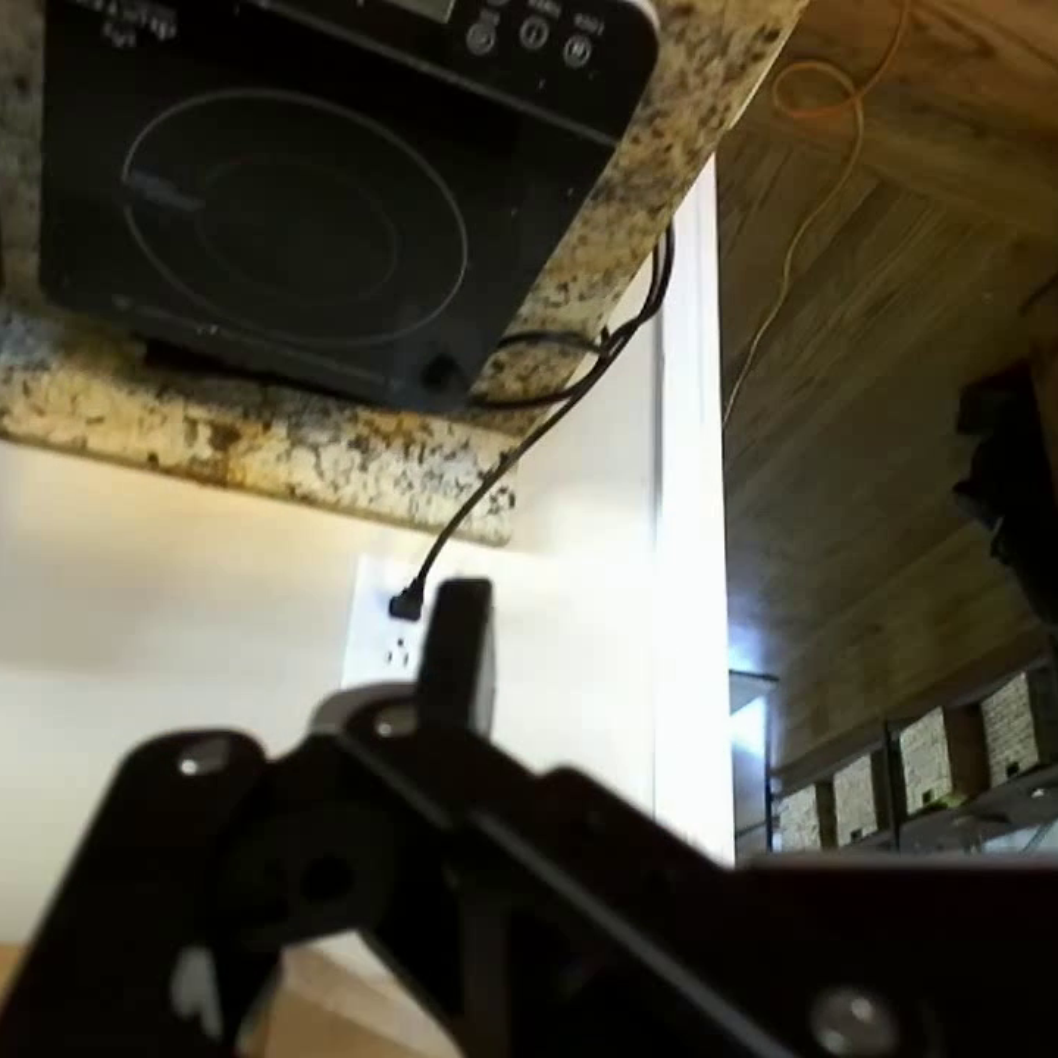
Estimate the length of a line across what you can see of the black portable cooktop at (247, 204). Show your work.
Actual span ≈ 32.1 cm
Opposite edges: (43, 204), (581, 204)
Span in pixels = 581 − 43 = 538 px
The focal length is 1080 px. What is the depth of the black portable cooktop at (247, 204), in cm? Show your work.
Depth = focal length × actual span / span in pixels = 1080 × 32.1 / 538 = 64.4 cm
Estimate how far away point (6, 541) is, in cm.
75.9
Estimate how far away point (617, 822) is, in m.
0.093
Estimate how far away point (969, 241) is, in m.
2.013
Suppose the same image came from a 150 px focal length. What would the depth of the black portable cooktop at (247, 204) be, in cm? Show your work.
Depth = focal length × actual span / span in pixels = 150 × 32.1 / 538 = 8.9 cm
